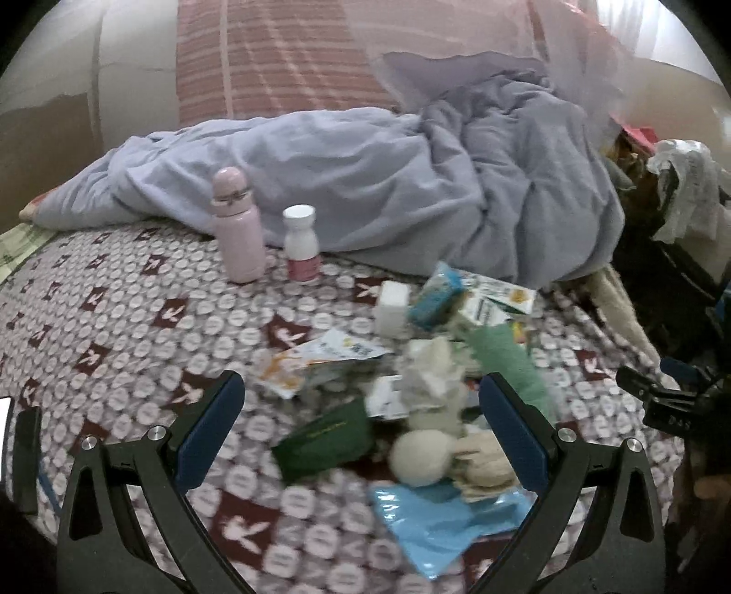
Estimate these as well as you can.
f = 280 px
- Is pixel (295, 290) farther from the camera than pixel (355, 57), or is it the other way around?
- pixel (355, 57)
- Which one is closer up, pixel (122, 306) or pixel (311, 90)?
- pixel (122, 306)
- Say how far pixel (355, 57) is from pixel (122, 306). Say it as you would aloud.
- one thousand three hundred eighty-five millimetres
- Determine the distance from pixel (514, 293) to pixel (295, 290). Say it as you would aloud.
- two hundred ninety-two millimetres
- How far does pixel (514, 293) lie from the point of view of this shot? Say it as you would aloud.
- three hundred ten millimetres
